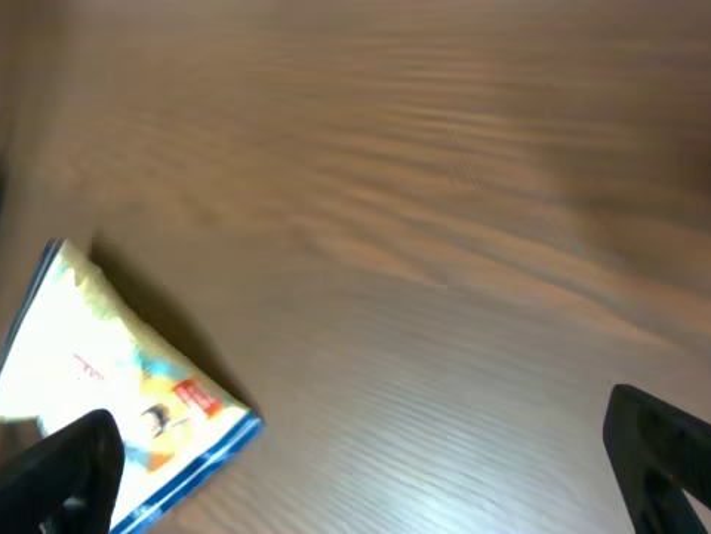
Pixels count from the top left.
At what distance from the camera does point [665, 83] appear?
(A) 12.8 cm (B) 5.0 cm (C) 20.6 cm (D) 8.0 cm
(C)
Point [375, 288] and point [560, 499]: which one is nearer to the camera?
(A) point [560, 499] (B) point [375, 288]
(A)
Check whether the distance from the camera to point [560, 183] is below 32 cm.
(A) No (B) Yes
(B)
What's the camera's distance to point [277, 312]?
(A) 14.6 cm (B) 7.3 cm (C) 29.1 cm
(C)
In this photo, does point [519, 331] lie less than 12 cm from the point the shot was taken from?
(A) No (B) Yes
(A)
